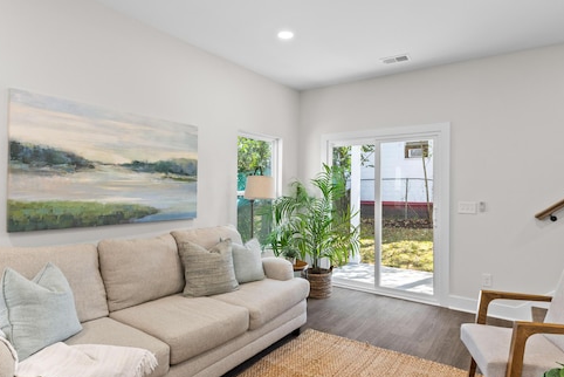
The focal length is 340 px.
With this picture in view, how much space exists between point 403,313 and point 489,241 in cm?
119

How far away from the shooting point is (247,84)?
13.6ft

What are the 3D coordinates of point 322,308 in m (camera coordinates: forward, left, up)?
(3.78, -0.45, -1.33)

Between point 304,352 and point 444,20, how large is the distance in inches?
118

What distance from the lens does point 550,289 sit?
3300 millimetres

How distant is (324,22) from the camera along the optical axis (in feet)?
9.90

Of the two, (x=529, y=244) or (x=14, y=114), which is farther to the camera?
(x=529, y=244)

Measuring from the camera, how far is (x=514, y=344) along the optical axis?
170 cm

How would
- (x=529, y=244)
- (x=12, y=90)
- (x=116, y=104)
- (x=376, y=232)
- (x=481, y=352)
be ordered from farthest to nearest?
1. (x=376, y=232)
2. (x=529, y=244)
3. (x=116, y=104)
4. (x=12, y=90)
5. (x=481, y=352)

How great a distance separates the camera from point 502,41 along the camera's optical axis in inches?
131

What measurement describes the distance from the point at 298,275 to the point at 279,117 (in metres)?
2.10

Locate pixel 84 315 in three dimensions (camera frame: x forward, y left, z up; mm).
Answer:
(2138, 1232, -795)

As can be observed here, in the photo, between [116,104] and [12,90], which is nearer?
[12,90]

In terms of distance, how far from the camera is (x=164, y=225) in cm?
316

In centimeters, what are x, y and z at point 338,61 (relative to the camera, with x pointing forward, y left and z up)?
(390, -64, 143)

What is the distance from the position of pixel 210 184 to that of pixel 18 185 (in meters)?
1.69

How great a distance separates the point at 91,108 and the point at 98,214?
0.81 meters

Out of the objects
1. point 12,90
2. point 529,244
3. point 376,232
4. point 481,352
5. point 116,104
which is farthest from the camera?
point 376,232

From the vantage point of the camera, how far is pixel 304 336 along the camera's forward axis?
3013mm

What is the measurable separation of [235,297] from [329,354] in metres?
0.88

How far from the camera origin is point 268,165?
4701 millimetres

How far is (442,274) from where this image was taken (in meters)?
3.90

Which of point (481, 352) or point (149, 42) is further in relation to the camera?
point (149, 42)
